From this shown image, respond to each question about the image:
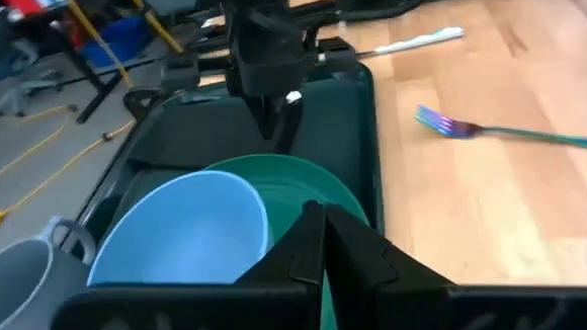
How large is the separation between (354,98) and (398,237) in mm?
207

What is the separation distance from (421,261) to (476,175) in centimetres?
10.1

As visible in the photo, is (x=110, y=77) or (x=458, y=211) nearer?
(x=458, y=211)

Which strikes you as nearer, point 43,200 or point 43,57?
point 43,200

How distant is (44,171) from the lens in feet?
7.86

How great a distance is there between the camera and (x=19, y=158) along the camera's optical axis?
265.8 centimetres

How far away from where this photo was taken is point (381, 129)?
384mm

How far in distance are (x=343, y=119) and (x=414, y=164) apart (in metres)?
0.11

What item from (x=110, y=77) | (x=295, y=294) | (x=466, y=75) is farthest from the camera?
(x=110, y=77)

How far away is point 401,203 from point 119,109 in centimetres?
287.5

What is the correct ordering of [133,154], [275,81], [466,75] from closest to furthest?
[275,81] < [466,75] < [133,154]

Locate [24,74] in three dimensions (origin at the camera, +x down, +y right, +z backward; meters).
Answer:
(-0.948, -2.813, -3.390)

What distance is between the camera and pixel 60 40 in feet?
8.47

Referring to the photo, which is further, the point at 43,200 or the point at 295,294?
the point at 43,200

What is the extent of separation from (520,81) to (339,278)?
39.5 centimetres

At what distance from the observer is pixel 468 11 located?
493 millimetres

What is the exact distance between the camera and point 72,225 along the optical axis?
34.0cm

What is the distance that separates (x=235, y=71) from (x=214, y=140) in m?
0.17

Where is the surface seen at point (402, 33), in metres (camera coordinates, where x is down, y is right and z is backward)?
(-0.204, 0.169, -0.506)

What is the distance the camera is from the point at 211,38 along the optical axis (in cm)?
69.2

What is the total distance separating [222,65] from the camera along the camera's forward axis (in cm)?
31.1

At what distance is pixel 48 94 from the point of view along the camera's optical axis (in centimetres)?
346.5

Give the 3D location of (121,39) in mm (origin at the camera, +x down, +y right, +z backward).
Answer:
(-1215, -1668, -3157)
